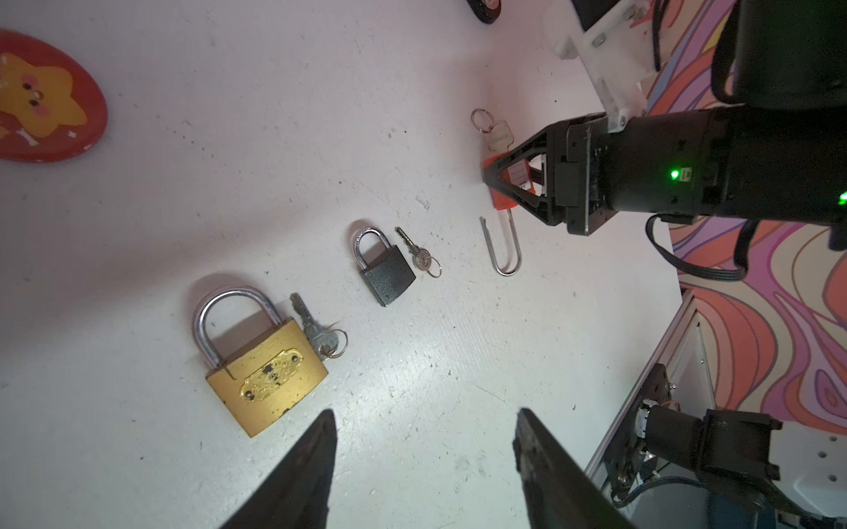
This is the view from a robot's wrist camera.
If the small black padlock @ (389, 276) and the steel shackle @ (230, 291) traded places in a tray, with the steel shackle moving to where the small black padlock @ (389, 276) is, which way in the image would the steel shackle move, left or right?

right

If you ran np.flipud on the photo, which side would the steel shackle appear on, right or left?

left

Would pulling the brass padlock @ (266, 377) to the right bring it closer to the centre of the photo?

yes

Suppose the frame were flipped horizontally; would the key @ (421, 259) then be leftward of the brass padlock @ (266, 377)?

yes

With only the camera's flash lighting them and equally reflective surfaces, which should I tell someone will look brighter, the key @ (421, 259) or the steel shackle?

the steel shackle

